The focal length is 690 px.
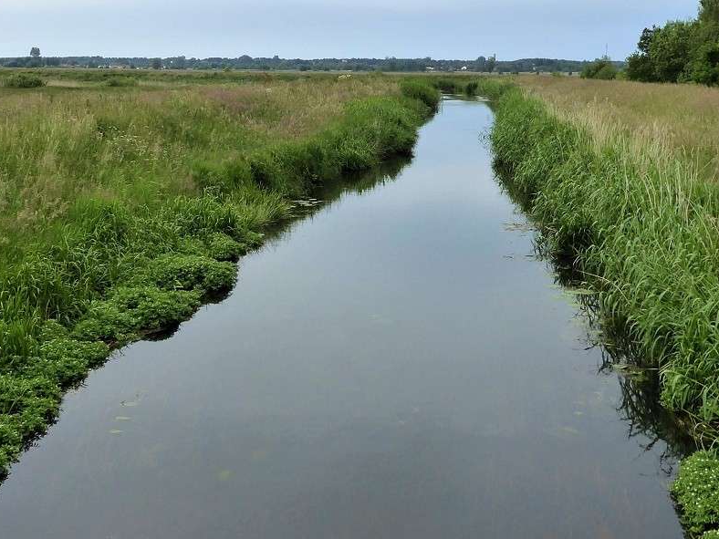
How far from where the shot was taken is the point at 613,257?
9.53 metres

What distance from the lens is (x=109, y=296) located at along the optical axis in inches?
361

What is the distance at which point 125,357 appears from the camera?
8151 millimetres

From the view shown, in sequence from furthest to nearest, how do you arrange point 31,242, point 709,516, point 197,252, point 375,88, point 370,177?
point 375,88 > point 370,177 > point 197,252 > point 31,242 > point 709,516

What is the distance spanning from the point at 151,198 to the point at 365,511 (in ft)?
27.6

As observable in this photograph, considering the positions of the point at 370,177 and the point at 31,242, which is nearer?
the point at 31,242

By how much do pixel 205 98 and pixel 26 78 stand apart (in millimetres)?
33834

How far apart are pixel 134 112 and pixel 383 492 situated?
14.2 m

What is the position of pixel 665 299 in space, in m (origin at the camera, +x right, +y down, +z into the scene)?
(3.39, 0.33, 7.52)

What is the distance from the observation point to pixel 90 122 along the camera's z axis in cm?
1447

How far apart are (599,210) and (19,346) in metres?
8.31

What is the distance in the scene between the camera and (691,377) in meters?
6.53

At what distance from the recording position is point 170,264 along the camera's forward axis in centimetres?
1031

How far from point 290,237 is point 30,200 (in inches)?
196

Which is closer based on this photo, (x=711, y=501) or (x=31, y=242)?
(x=711, y=501)

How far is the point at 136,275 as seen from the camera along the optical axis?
32.5 ft

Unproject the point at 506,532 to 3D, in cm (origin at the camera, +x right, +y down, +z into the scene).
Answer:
(106, 188, 497)

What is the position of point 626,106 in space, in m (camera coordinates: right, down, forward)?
(8.34, -5.11, 21.08)

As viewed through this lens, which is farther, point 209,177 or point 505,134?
point 505,134

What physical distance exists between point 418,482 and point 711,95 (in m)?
19.3

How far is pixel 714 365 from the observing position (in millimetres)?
6273

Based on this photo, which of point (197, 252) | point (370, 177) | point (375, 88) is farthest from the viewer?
point (375, 88)

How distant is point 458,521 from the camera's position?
509 cm
